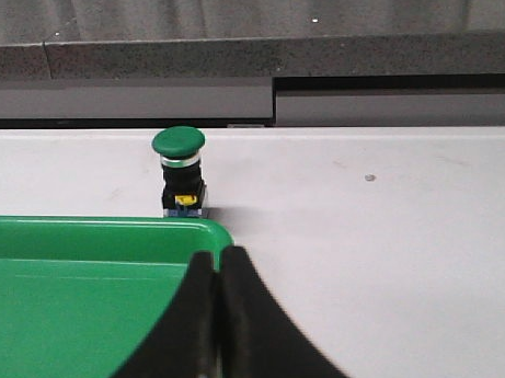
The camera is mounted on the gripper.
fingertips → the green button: 0.272m
